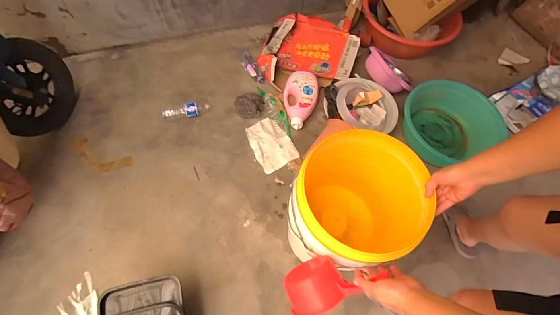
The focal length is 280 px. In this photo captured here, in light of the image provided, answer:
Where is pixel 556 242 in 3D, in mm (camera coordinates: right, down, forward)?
(553, 169, 554)

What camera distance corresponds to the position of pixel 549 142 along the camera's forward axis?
39.6 centimetres

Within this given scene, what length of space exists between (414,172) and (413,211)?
14.37 inches

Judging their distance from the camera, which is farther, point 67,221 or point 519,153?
point 67,221

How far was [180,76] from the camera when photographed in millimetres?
1518

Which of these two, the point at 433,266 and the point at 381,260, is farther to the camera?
the point at 433,266

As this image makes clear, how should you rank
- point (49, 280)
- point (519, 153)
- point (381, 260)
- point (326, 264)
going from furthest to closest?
point (49, 280)
point (326, 264)
point (381, 260)
point (519, 153)

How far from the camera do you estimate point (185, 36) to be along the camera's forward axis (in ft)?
5.414

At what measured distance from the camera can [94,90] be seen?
1414mm

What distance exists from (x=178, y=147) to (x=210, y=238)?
1.489 ft

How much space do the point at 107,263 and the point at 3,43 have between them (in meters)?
0.895

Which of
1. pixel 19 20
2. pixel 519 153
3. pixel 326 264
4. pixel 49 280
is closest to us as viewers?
pixel 519 153

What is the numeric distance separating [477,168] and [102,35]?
1766 millimetres

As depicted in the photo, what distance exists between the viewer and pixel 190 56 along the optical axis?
1594 millimetres

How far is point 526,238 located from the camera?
63.9 cm

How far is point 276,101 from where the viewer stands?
1431 millimetres

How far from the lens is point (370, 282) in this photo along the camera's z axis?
549mm

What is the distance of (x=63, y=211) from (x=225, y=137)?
2.398 feet

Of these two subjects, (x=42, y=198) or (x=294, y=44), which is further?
(x=294, y=44)

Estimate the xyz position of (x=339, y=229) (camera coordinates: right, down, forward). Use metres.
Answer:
(0.214, 0.257, 0.991)

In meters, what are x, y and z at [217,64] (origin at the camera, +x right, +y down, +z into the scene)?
(-0.360, -0.530, 1.584)

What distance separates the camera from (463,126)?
149.6 centimetres

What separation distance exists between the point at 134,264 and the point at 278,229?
22.46 inches
